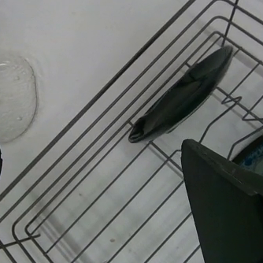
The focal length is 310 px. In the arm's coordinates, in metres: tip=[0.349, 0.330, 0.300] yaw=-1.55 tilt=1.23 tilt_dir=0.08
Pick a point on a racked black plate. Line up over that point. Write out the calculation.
Racked black plate: pixel (183, 96)
Spot straight below the gripper: (135, 194)
Gap right in the image: about 0.060 m
Gap up in the image: about 0.082 m
Image right, in the arm's axes = (cos(yaw), sin(yaw)) = (cos(-1.55), sin(-1.55)) = (0.021, -1.000)
Image up, in the arm's axes = (-sin(yaw), cos(yaw)) = (1.000, 0.021)
Move = gap right * image right + gap up * image up = 0.060 * (0.021, -1.000) + 0.082 * (1.000, 0.021) = (0.083, -0.058) m
New position = tip + move = (0.349, 0.330) + (0.083, -0.058) = (0.432, 0.272) m
Length of the move = sqrt(0.083^2 + (-0.058)^2) = 0.101 m
Lined up before moving (within 0.02 m)? 0.101 >= 0.02, so no
